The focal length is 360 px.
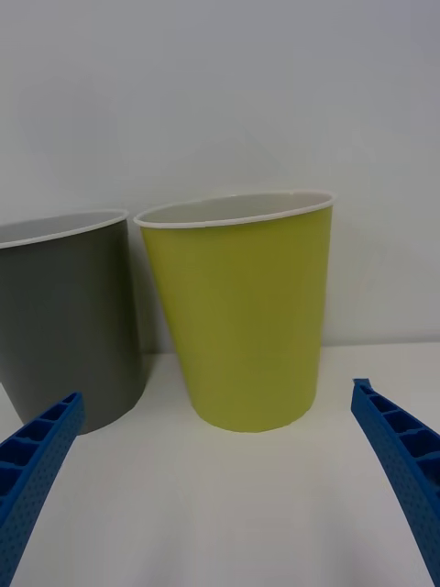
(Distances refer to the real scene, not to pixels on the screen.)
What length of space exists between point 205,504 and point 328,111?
426 millimetres

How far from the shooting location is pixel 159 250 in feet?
1.065

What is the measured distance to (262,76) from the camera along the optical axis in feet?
1.310

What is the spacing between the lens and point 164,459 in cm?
36.2

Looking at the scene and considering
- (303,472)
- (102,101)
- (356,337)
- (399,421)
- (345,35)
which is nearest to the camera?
(399,421)

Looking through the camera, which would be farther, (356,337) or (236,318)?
(356,337)

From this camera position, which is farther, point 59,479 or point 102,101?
point 102,101

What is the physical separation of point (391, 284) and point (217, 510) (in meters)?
0.360

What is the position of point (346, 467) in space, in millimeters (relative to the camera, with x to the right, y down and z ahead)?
(118, 159, 329)

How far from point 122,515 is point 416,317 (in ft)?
1.455

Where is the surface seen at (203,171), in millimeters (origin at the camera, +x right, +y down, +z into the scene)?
(-20, -152, 447)

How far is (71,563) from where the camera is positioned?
0.899 feet

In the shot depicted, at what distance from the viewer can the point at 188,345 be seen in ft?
1.190

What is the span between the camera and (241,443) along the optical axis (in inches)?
14.59

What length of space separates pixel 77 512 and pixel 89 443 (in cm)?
8.6

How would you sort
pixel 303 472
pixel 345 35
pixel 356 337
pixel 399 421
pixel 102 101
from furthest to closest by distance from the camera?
pixel 356 337
pixel 102 101
pixel 345 35
pixel 303 472
pixel 399 421

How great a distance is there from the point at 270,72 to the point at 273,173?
10.8 cm

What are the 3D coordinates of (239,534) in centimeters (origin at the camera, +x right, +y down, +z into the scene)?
(1.7, 19.0, 28.1)

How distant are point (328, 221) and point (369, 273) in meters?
0.191

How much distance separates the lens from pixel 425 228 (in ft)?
1.485

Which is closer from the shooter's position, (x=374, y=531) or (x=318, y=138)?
(x=374, y=531)

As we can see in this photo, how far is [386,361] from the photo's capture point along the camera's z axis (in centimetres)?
47.8

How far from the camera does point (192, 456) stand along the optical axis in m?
0.362
